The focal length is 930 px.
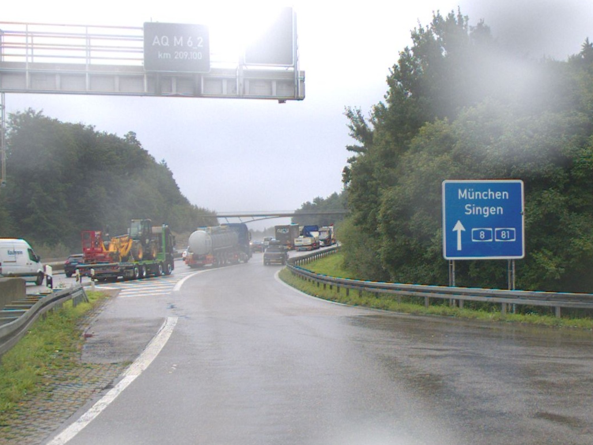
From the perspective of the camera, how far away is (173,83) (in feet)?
84.2

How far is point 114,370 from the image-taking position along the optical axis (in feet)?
42.6

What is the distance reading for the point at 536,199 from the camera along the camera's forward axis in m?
31.4

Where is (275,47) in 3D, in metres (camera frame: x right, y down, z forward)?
(-0.56, -4.57, 25.75)

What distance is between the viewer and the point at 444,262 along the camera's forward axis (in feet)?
109

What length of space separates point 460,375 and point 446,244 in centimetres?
1597

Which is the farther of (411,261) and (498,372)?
(411,261)

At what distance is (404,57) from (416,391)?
34834 millimetres

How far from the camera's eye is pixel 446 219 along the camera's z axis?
91.2 ft

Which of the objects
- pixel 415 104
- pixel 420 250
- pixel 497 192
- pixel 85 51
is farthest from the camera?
pixel 415 104

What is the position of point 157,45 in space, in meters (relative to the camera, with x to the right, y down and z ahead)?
(-3.70, -4.50, 25.37)

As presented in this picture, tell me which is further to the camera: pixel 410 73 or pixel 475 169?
pixel 410 73

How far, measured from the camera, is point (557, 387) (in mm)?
10701

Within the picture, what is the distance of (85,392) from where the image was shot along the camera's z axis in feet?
35.2

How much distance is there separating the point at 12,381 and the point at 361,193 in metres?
41.0

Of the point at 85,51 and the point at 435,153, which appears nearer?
the point at 85,51

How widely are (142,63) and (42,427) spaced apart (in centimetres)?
1884

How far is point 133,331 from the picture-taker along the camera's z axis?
19.7 meters

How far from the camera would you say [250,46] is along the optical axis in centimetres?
2560

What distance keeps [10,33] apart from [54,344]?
40.5 ft

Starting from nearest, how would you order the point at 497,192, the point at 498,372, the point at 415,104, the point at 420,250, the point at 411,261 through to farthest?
1. the point at 498,372
2. the point at 497,192
3. the point at 420,250
4. the point at 411,261
5. the point at 415,104

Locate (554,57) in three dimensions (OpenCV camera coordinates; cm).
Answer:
(923, -561, 3292)

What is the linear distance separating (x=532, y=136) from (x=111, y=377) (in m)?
23.1
